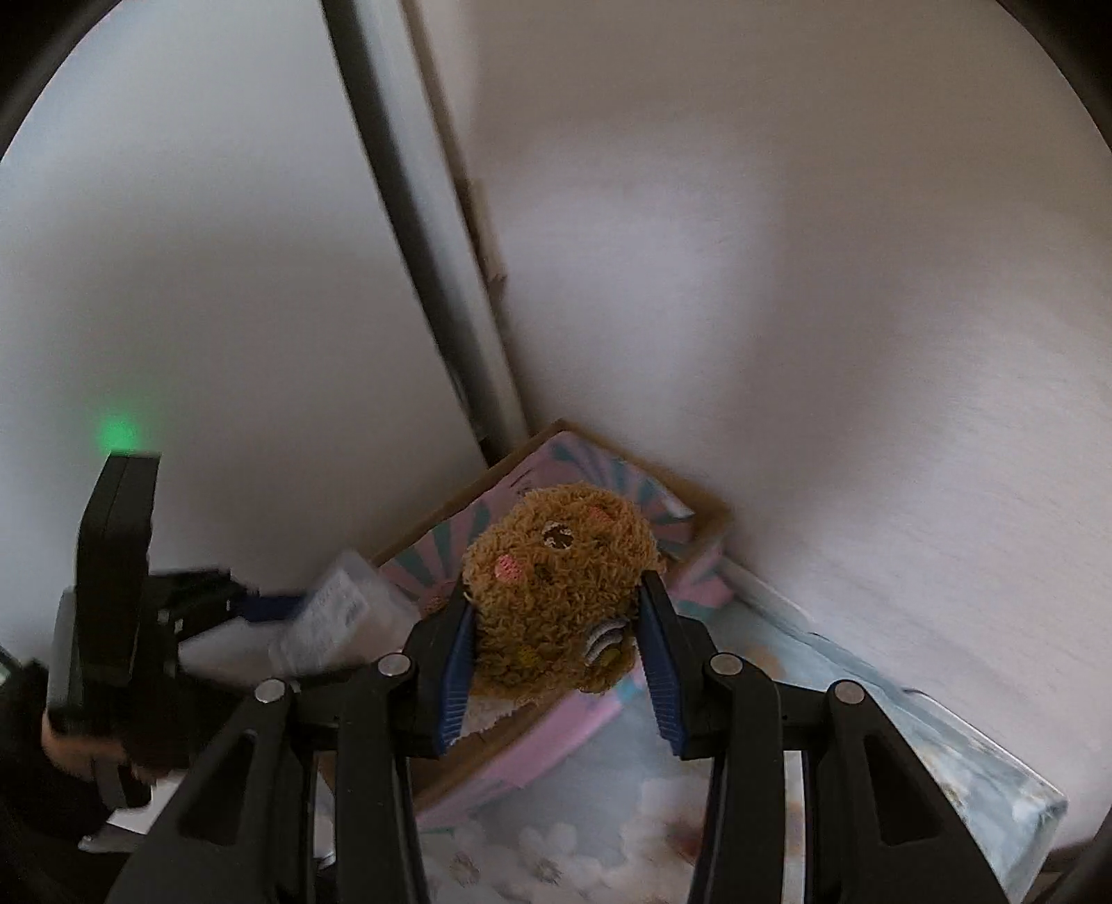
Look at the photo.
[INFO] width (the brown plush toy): 4.3 centimetres
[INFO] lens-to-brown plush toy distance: 10.4 centimetres
